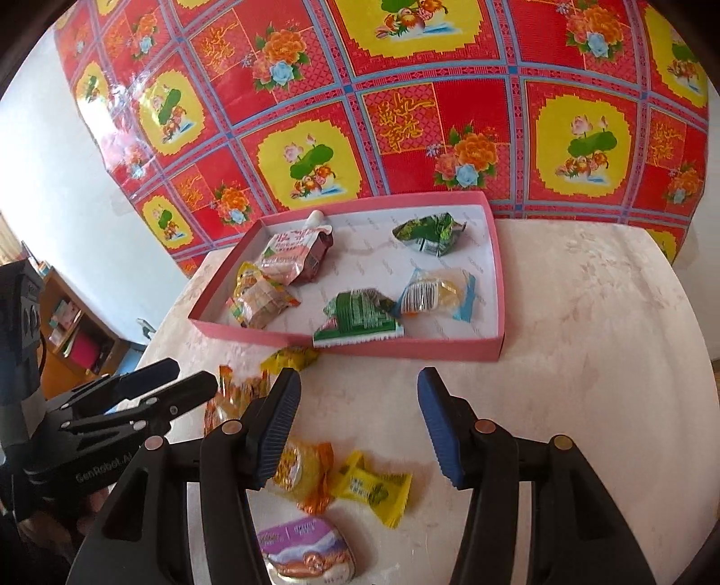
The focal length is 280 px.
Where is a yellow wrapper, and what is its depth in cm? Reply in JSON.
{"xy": [296, 358], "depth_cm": 18.5}
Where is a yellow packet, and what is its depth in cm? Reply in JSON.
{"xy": [386, 492], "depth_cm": 11.7}
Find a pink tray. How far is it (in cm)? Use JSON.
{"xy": [366, 257], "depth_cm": 26.4}
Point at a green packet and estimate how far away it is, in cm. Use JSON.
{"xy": [433, 234], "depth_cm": 22.3}
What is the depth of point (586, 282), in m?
0.171
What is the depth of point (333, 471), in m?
0.140
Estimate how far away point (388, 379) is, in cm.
17.8
